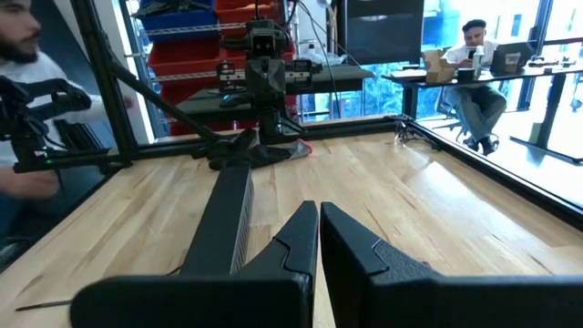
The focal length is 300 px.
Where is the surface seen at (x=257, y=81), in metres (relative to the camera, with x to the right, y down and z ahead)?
(-0.062, -0.152, 0.534)

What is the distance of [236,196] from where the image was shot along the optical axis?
411 millimetres

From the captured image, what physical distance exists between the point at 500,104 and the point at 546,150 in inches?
26.08

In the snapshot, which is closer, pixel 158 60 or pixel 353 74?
pixel 353 74

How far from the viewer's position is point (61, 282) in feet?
1.15

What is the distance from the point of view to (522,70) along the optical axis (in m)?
2.40

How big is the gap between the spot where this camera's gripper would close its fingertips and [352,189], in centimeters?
40.8

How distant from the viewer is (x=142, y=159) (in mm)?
743

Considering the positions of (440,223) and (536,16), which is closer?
(440,223)

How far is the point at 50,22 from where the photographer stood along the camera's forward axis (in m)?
2.46

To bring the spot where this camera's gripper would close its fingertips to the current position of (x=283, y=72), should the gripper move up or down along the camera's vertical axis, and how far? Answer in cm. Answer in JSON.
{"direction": "up", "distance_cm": 19.6}

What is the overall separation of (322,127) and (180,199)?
44.2cm

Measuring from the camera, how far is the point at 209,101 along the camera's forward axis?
1.19 meters

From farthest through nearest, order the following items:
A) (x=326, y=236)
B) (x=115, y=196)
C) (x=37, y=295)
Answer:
(x=115, y=196), (x=37, y=295), (x=326, y=236)

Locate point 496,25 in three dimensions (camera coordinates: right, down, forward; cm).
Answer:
(226.2, -153.5, 321.4)

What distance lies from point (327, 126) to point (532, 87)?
12.614 ft

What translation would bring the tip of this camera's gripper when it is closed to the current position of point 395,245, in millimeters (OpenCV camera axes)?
(119, 81, 257)

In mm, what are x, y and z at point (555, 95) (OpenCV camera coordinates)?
(2384, -634, 2640)

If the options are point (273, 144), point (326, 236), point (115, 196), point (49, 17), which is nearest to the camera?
point (326, 236)

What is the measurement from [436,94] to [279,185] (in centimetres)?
341.4

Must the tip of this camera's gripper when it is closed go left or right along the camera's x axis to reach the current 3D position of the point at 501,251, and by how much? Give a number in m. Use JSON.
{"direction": "right", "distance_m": 0.233}

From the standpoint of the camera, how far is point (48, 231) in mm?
459

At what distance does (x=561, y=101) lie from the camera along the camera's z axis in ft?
8.79

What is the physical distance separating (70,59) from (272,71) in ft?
9.49

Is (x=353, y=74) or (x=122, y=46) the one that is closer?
(x=353, y=74)

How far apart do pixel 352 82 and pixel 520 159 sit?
8.041 ft

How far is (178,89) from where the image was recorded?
2.56 m
